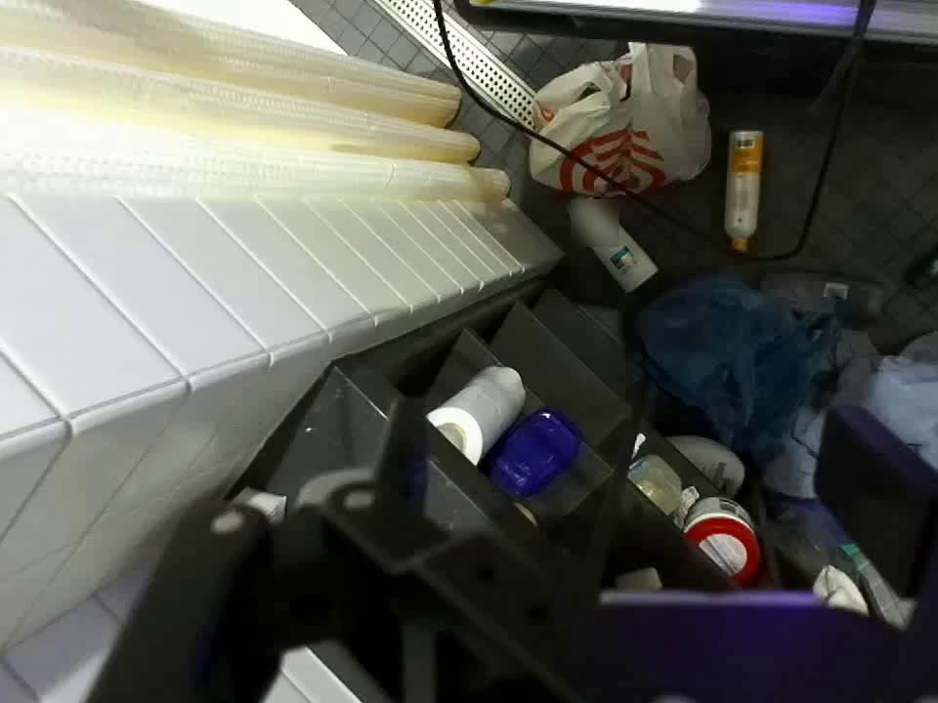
Q: Let's figure out how wide the carrier bag near (619, 128) is.
1. 13cm
2. 116cm
3. 56cm
4. 27cm
A: 4
Q: Is the carrier bag near (619, 128) farther from the camera than the red tub near (726, 543), or is it the other way around?
1. the red tub
2. the carrier bag
A: 2
Q: What's the range from the camera to the blue container near (535, 453)?
1. 82cm
2. 25cm
3. 147cm
4. 46cm
A: 1
